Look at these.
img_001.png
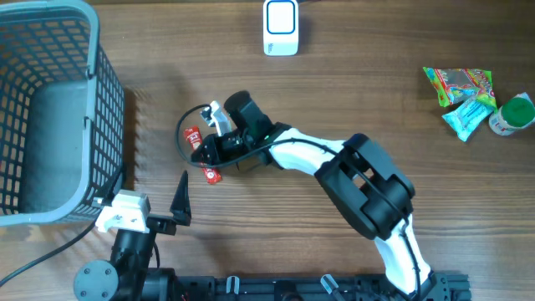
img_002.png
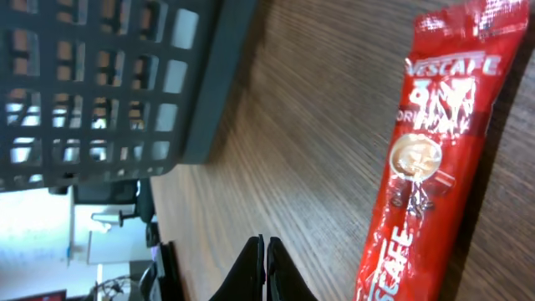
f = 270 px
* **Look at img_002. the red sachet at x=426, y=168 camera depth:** 9.4 centimeters
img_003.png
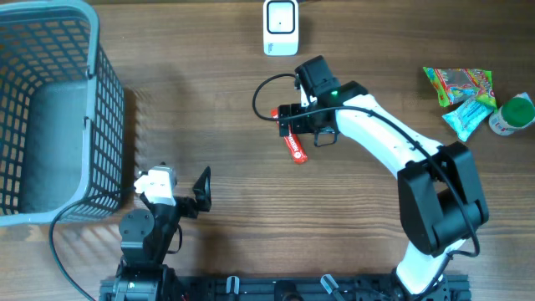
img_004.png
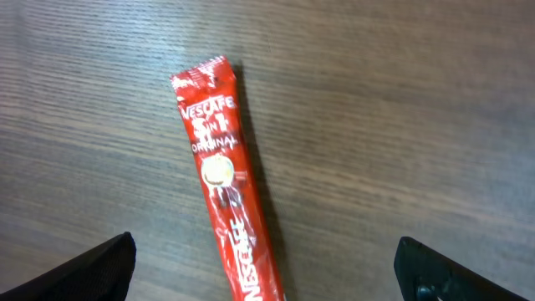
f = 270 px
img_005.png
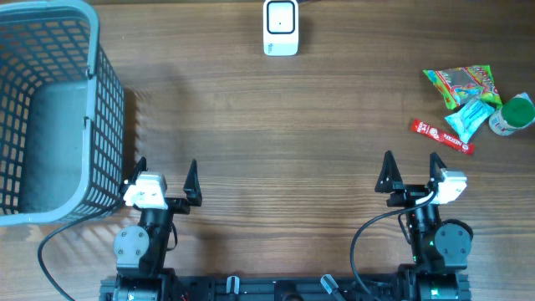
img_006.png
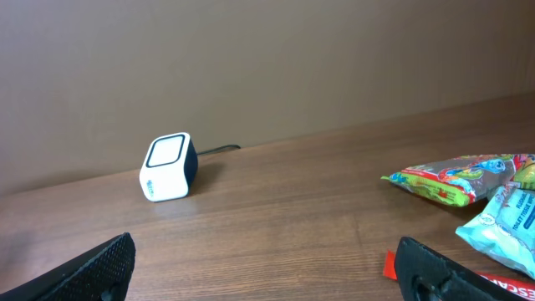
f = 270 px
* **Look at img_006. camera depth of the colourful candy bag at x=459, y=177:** 28.8 centimeters
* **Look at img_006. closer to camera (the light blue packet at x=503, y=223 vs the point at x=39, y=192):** the light blue packet at x=503, y=223
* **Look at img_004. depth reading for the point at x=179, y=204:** 15.6 centimeters
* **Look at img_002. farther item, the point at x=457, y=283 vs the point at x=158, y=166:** the point at x=158, y=166
